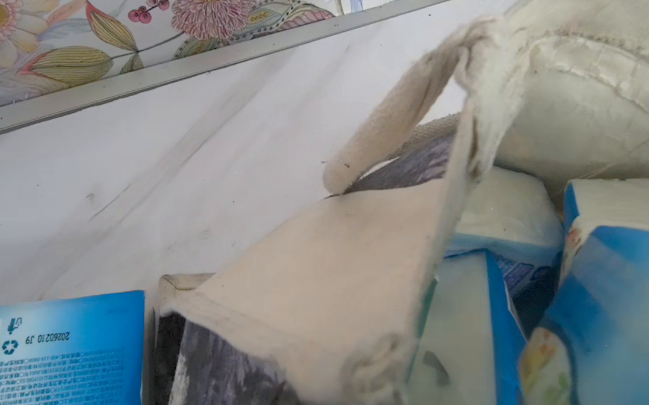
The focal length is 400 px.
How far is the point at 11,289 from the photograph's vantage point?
29.9 centimetres

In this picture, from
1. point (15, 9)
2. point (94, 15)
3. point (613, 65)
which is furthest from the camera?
point (94, 15)

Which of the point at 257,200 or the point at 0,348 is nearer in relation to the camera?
the point at 0,348

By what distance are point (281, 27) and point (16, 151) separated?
0.287 meters

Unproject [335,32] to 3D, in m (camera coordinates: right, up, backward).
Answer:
(0.012, 0.187, -0.467)

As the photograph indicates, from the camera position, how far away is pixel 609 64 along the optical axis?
168mm

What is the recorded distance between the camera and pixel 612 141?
0.189 metres

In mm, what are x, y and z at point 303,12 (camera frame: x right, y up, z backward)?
(-25, 210, -469)

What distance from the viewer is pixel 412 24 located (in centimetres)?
49.2

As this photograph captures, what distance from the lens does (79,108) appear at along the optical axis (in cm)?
36.1

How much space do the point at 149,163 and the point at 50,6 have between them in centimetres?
13.5

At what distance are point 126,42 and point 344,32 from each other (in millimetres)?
232

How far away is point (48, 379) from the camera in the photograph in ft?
0.757

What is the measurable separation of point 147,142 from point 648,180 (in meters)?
0.358

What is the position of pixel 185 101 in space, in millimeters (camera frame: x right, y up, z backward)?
(-132, 91, -383)

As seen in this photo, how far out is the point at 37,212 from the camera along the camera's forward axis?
12.60 inches

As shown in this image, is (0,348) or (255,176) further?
(255,176)

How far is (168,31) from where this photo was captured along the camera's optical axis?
15.43 inches

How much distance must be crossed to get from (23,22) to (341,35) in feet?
0.983

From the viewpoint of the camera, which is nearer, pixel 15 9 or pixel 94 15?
pixel 15 9

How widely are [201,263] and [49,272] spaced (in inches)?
4.35

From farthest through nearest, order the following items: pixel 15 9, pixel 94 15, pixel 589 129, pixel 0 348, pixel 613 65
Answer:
pixel 94 15 > pixel 15 9 > pixel 0 348 > pixel 589 129 > pixel 613 65

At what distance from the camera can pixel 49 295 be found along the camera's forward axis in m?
0.304
